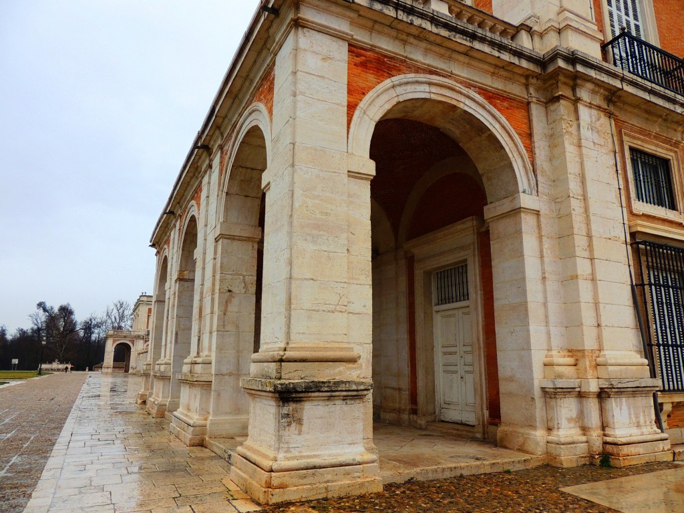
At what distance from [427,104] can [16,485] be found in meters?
6.68

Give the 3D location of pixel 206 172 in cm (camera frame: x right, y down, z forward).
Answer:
(-286, -178, 1019)

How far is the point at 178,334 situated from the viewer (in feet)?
37.5

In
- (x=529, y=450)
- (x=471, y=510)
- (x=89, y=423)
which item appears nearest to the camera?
(x=471, y=510)

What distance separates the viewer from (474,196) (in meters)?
8.60

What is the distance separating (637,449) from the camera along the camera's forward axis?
20.3ft

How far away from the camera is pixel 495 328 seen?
7.39 m

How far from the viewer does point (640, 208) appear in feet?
25.3

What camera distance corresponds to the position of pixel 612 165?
7492mm

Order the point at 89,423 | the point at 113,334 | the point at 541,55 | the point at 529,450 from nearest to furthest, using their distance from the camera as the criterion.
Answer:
the point at 529,450 → the point at 541,55 → the point at 89,423 → the point at 113,334

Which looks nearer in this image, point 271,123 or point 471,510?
point 471,510

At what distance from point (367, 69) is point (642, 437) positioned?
5.97 meters

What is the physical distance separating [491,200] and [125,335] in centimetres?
5198

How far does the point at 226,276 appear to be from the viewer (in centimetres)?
820

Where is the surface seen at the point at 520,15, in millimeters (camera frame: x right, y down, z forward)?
(3055, -4144, 8312)

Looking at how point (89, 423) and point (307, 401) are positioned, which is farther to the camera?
point (89, 423)

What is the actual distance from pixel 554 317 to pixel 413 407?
377 centimetres

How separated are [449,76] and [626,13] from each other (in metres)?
5.53

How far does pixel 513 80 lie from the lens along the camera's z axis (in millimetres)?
7320

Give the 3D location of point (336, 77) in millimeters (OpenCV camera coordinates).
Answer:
(-60, -2154, 5840)

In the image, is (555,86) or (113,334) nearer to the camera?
(555,86)

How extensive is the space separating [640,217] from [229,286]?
22.2ft

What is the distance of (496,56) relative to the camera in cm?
700
